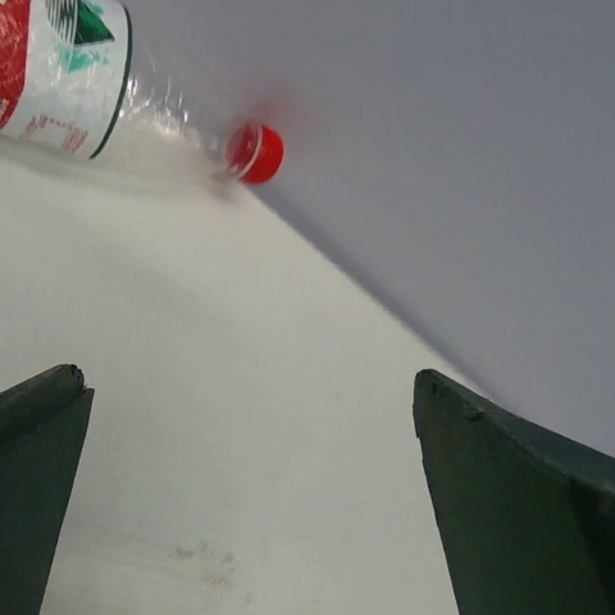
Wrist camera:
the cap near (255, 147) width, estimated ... 2.9 cm
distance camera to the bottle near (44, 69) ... 19.7 cm
